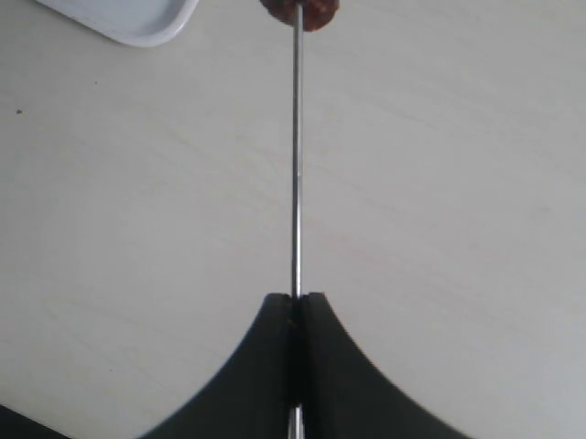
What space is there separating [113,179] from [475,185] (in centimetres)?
22.6

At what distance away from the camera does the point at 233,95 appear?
0.941 ft

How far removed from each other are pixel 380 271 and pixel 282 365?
0.203m

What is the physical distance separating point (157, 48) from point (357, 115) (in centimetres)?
13.5

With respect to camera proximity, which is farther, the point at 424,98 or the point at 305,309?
the point at 424,98

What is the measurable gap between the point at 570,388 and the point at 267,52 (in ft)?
0.905

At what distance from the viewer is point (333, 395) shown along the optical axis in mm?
71

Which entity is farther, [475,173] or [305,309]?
[475,173]

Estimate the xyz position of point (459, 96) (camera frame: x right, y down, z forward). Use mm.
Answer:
(105, -66, 284)

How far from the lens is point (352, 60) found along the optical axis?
0.286 m

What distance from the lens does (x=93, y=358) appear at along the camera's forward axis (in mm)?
278

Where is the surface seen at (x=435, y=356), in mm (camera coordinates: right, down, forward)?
(87, 93, 273)

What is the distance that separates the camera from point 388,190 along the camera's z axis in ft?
0.920

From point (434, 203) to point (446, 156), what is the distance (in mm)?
30

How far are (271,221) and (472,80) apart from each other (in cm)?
15.4

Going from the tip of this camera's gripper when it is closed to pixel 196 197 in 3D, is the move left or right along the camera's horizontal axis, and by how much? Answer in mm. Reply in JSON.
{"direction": "left", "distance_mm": 61}

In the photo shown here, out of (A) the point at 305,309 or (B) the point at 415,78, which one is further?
(B) the point at 415,78

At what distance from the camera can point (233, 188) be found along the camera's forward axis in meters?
0.283

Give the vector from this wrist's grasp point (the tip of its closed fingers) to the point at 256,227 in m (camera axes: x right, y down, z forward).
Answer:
(-0.023, -0.017, 0.161)

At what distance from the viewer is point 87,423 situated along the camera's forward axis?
27.5cm

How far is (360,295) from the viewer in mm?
276

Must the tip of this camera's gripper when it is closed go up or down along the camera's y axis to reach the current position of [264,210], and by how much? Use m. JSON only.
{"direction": "up", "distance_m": 0.028}

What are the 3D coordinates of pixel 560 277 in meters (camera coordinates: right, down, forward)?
(0.163, 0.046, 0.276)

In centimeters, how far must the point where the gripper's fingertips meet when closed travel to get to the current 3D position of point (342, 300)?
16.1

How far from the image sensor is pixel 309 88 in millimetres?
285
